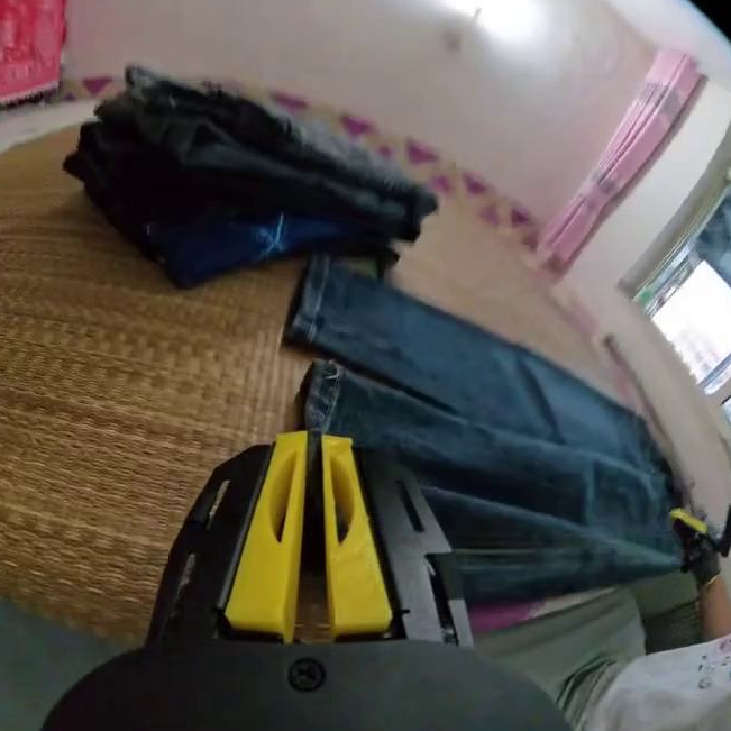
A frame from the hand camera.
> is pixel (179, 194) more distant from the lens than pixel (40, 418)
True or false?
True.
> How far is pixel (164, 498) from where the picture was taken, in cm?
14.6 centimeters.
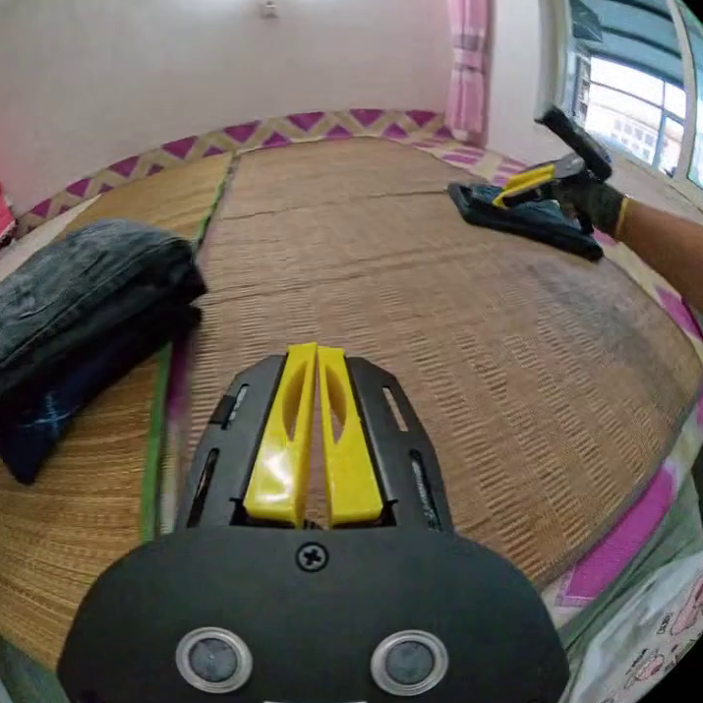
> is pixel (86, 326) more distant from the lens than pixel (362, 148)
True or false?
False.
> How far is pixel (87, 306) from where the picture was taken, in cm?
22.4 centimeters.
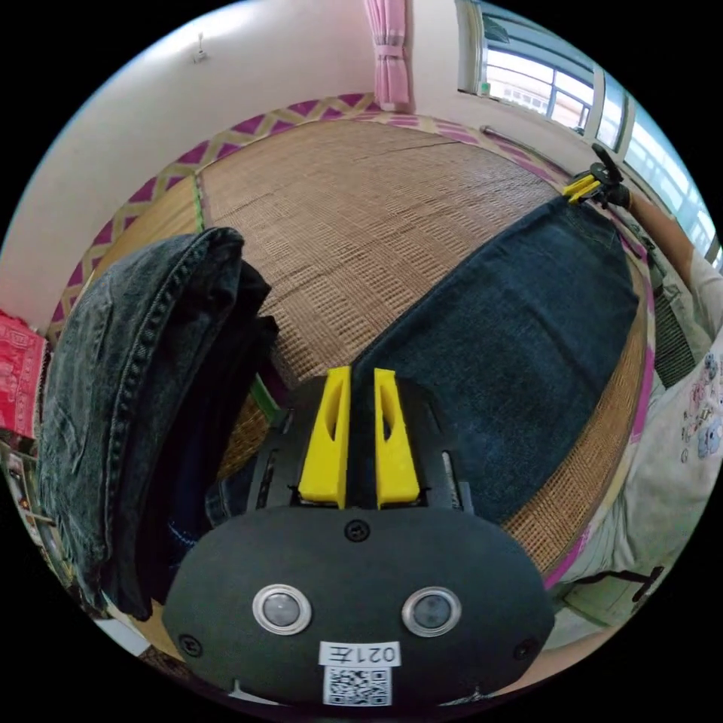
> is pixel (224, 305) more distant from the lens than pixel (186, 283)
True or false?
True.
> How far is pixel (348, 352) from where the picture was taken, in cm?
19.7 centimeters.
